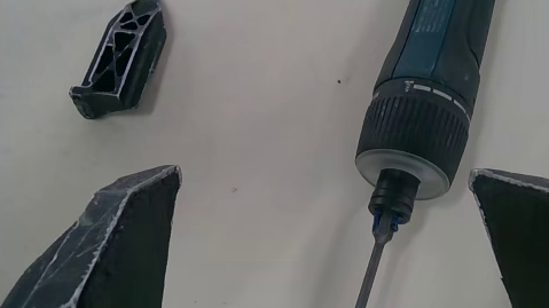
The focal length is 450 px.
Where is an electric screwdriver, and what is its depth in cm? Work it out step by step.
Position in the image: (415, 129)
Opposite edges: (364, 124), (462, 151)
Size in pixels = √((462 - 364)² + (151 - 124)²) = 102 px
Physical size ≈ 3.6 cm
Distance = focal length · physical size / size in pixels = 450 · 3.6 / 102 = 15.9 cm
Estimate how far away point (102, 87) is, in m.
0.196
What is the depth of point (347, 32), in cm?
20.6
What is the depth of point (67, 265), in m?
0.062
